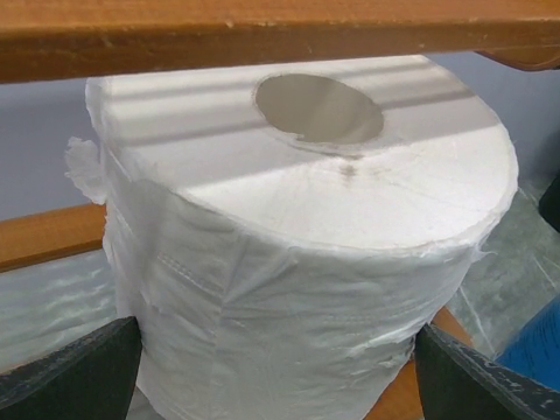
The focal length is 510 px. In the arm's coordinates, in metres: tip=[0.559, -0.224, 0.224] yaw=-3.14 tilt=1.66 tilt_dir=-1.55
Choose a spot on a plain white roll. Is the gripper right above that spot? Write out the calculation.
Plain white roll: pixel (306, 182)
Spot straight below the gripper: (275, 332)
Offset right in the picture ≈ -0.005 m (measured in the arm's xy plane; from this camera angle, the point appears right of the landing spot)
Offset up in the picture ≈ -0.004 m
Picture right, in the arm's axes = (cos(yaw), sin(yaw)) = (cos(-3.14), sin(-3.14)) = (-1.000, -0.002)
Picture up, in the arm's axes = (-sin(yaw), cos(yaw)) = (0.002, -1.000)
Move = offset right × picture right + offset up × picture up = -0.005 × (-1.000, -0.002) + (-0.004) × (0.002, -1.000) = (0.005, 0.004) m
Goal = tip + move = (0.559, -0.224) + (0.005, 0.004) = (0.564, -0.220) m
Length of the move = √(0.005² + 0.004²) = 0.006 m
Lined up (within 0.02 m)? 0.006 < 0.02, so yes
